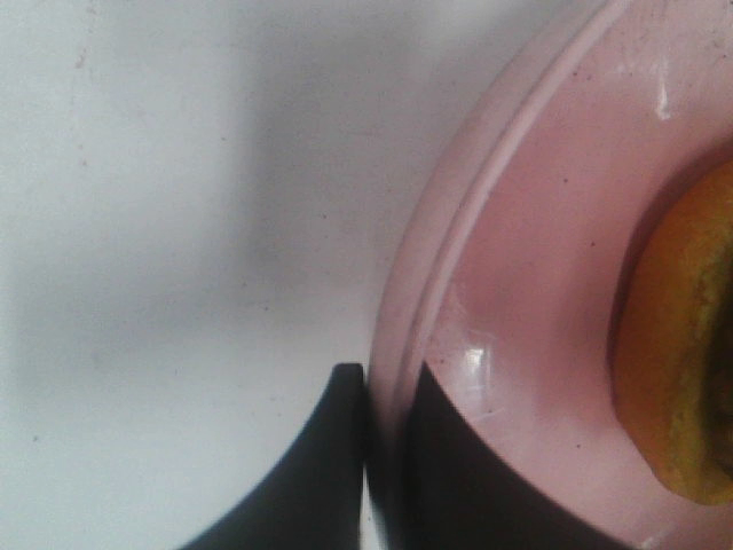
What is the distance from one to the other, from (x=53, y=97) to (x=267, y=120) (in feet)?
0.156

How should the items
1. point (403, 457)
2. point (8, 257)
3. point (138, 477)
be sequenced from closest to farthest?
point (403, 457) < point (8, 257) < point (138, 477)

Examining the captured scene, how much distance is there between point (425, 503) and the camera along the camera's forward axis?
69 mm

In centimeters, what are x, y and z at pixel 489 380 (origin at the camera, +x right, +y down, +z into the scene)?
(2.8, 3.0, 13.3)

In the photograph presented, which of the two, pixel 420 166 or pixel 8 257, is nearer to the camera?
pixel 8 257

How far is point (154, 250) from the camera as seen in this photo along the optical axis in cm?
14.5

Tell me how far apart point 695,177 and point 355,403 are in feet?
0.348

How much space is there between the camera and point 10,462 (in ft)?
0.481

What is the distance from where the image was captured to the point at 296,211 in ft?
0.512

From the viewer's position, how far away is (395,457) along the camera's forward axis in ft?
0.272

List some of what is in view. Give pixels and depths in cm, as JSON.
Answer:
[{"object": "pink plate", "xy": [538, 287], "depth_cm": 13.5}, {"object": "burger", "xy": [687, 344], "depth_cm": 13.3}]

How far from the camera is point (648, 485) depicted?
15.7 cm

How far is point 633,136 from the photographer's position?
0.434 feet

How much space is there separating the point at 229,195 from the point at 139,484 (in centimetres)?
8.5

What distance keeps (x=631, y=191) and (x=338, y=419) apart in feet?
0.305

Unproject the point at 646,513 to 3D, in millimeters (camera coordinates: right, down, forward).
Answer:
(76, 71, 158)

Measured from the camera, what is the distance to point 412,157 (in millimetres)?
165

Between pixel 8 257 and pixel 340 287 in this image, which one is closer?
pixel 8 257
